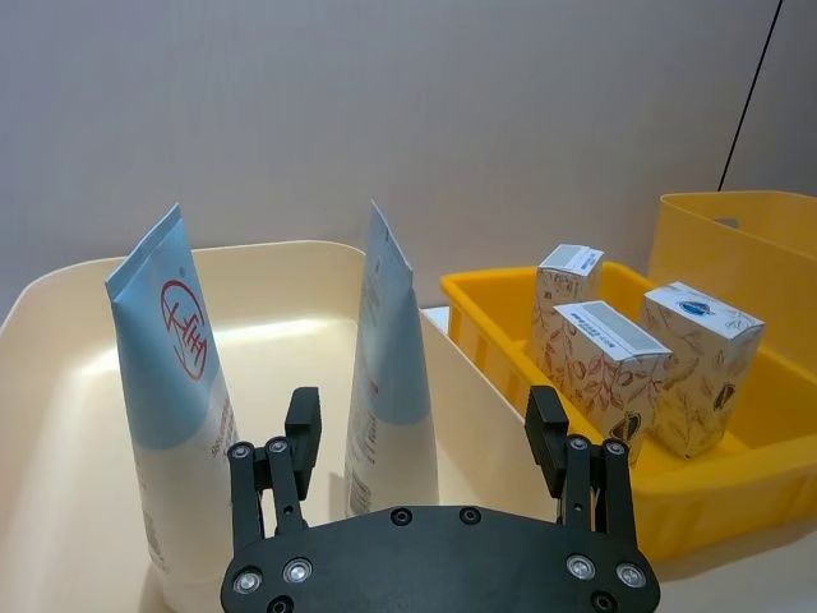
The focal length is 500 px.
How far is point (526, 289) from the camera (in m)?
0.44
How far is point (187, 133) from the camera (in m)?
0.38
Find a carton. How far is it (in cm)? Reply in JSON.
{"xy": [712, 339], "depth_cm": 28.9}
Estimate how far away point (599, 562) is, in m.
0.11
